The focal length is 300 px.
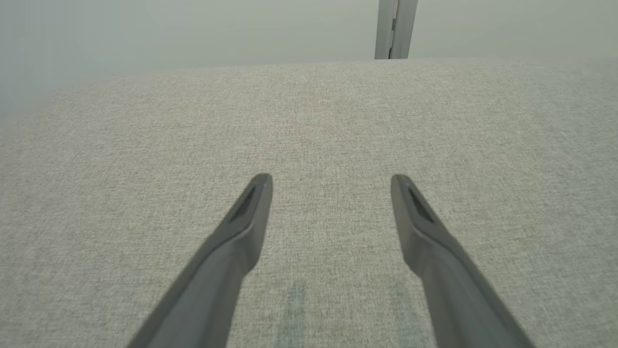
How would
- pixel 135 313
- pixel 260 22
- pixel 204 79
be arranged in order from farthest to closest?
pixel 260 22
pixel 204 79
pixel 135 313

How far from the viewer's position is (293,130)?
23.5 cm

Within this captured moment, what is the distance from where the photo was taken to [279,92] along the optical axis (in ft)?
0.934

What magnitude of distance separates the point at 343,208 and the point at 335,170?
0.105 ft

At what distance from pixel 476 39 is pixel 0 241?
77.9 centimetres

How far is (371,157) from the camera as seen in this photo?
0.679 ft

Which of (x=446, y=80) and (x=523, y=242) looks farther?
(x=446, y=80)

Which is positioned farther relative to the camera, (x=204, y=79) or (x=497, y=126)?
(x=204, y=79)

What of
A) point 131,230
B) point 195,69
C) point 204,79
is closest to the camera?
point 131,230

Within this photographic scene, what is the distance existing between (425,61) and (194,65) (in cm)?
48.6

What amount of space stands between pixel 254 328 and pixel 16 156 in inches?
10.16

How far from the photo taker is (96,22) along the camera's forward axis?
0.559 meters

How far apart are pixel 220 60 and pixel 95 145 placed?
43.6cm

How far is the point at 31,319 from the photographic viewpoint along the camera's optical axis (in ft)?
0.475

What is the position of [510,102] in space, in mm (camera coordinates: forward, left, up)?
(248, -178, 63)

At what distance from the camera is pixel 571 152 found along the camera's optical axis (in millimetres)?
196

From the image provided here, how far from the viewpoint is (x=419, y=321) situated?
0.435ft

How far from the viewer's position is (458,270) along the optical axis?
68 millimetres

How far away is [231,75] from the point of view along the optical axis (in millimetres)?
332

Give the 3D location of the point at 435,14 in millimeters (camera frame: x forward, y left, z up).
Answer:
(576, -258, 327)

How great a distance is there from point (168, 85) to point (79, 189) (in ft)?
0.519

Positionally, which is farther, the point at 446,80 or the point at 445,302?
the point at 446,80

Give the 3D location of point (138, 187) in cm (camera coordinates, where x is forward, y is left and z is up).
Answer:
(20.1, 11.4, -0.9)
